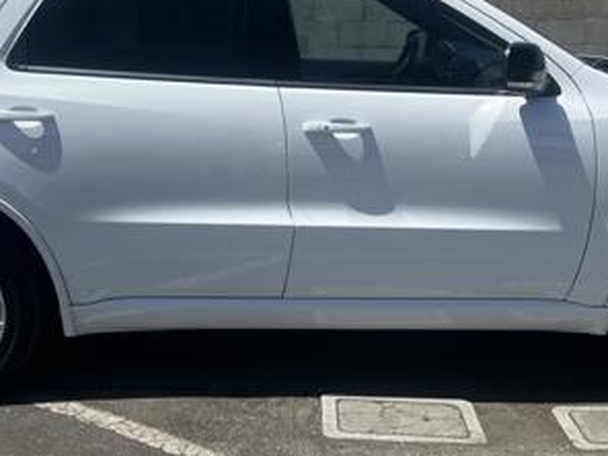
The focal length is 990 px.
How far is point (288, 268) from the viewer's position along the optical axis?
4005mm

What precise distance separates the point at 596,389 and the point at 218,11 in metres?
2.33

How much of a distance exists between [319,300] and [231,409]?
23.1 inches

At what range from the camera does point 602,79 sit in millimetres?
4081

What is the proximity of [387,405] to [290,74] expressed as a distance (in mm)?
1434

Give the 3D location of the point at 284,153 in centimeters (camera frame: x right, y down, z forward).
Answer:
(-8, -30, 391)

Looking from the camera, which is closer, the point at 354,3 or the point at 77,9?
the point at 77,9

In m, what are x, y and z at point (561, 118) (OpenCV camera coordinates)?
(1.03, -0.44, 3.97)

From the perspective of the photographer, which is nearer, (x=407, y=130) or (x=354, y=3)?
(x=407, y=130)

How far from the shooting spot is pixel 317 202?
13.0 feet

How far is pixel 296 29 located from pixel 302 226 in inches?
33.1

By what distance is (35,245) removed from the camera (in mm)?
3940

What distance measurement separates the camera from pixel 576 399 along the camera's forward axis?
4.30 metres

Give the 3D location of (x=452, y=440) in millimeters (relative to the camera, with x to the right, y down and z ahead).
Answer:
(576, 824, 3869)

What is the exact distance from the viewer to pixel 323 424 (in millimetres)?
3986

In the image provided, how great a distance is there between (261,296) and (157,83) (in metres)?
0.97

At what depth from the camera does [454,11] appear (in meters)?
4.06

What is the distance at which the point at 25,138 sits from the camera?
3.84 m

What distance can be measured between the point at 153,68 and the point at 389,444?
68.8 inches

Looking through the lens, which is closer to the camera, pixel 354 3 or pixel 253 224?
pixel 253 224

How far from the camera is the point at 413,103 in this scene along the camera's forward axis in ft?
13.0
